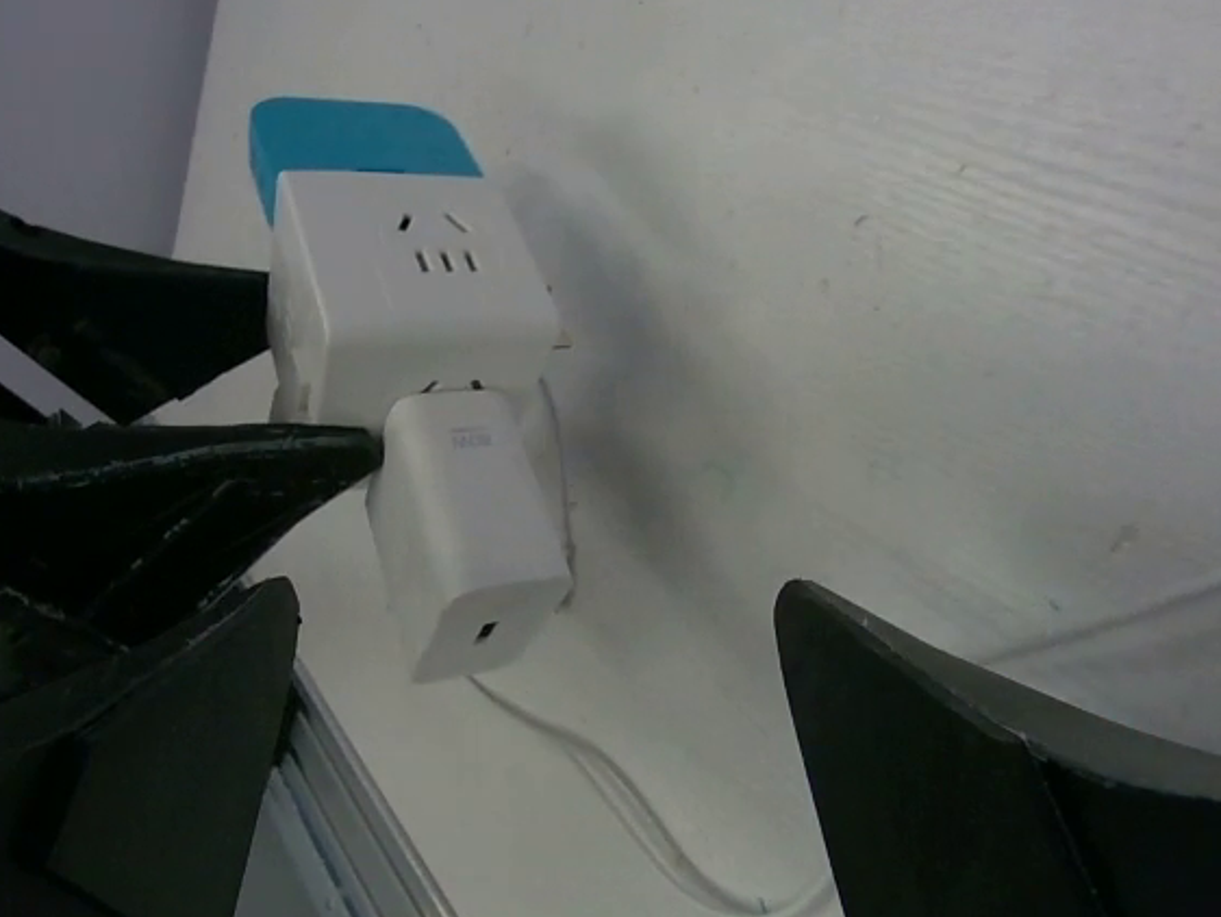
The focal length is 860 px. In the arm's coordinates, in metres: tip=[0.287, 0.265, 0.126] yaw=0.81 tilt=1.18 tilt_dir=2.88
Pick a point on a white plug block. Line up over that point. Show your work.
White plug block: pixel (472, 529)
Going straight down, the gripper lands at: (863, 586)
Gap right in the image ≈ -0.044 m
Gap up in the image ≈ 0.014 m
Image right, in the arm's axes = (cos(yaw), sin(yaw)) = (cos(0.81), sin(0.81)) = (0.689, 0.724)
Image up, in the arm's axes = (-sin(yaw), cos(yaw)) = (-0.724, 0.689)
Move = gap right × image right + gap up × image up = -0.044 × (0.689, 0.724) + 0.014 × (-0.724, 0.689) = (-0.040, -0.022) m
Goal = tip + move = (0.287, 0.265) + (-0.040, -0.022) = (0.247, 0.243) m
Length of the move = √((-0.040)² + (-0.022)²) = 0.046 m
Lined up to begin with (within 0.02 m)? 0.046 ≥ 0.02, so no
